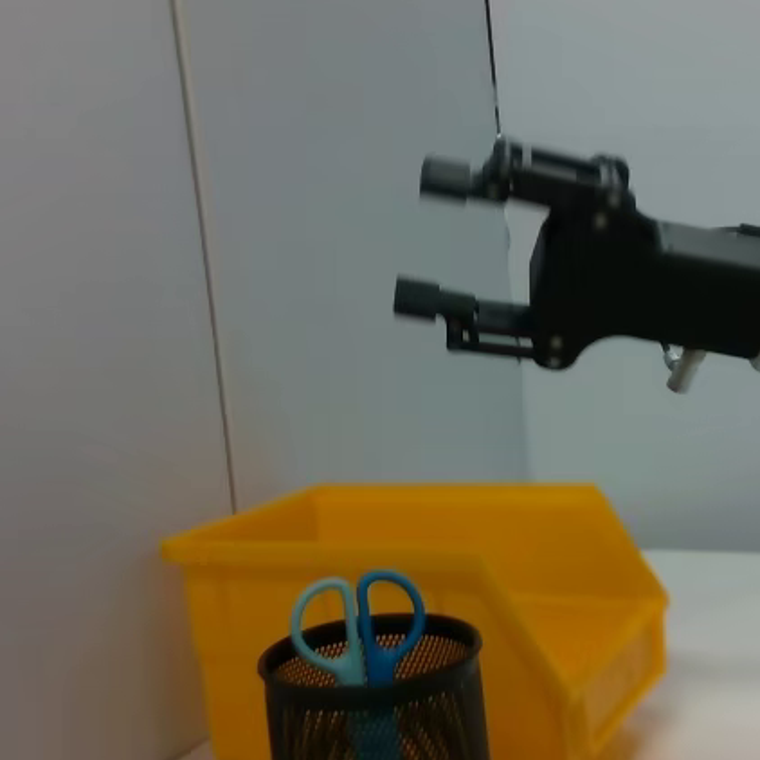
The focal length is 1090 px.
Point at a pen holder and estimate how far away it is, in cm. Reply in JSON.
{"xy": [398, 750], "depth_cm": 36.8}
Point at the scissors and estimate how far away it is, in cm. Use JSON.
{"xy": [362, 665], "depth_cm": 41.7}
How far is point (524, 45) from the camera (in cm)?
93.7
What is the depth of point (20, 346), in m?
0.506
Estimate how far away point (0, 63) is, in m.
0.506
